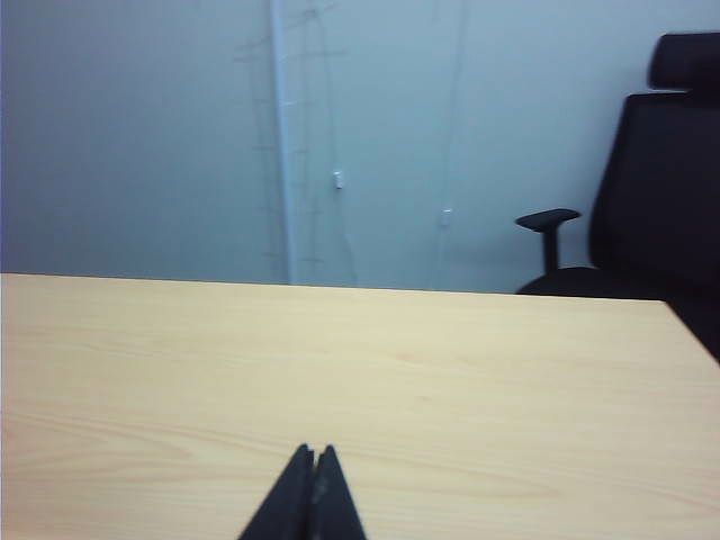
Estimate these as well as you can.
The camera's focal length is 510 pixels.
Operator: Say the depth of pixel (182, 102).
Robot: About 2.05 metres
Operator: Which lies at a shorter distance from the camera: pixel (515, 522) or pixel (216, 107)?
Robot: Pixel (515, 522)
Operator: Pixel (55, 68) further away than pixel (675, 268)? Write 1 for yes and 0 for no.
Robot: 1
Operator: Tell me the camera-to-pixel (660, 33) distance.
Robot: About 1.80 metres
